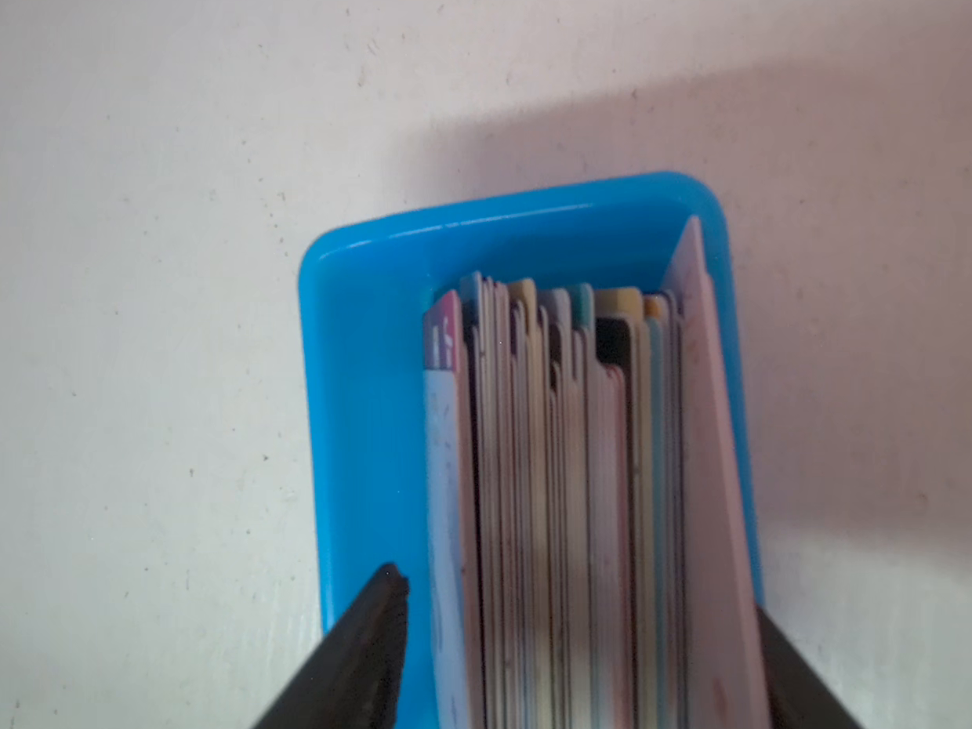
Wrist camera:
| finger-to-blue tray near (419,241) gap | 0.072 m |
